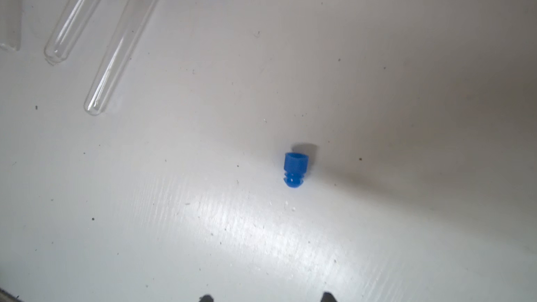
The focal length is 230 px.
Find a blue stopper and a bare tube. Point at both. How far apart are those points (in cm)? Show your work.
Blue stopper: at (296, 160), depth ≈ 15.6 cm
Bare tube: at (120, 52), depth ≈ 18.7 cm
Gap across the image ≈ 16.0 cm
Depth gap = 18.7 − 15.6 = 3.1 cm
Straight-line distance = √(gap across the image² + depth gap²) = √(16.0² + 3.1²) = 16.3 cm
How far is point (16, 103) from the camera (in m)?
0.221
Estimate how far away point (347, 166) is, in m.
0.161
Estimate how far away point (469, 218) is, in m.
0.149
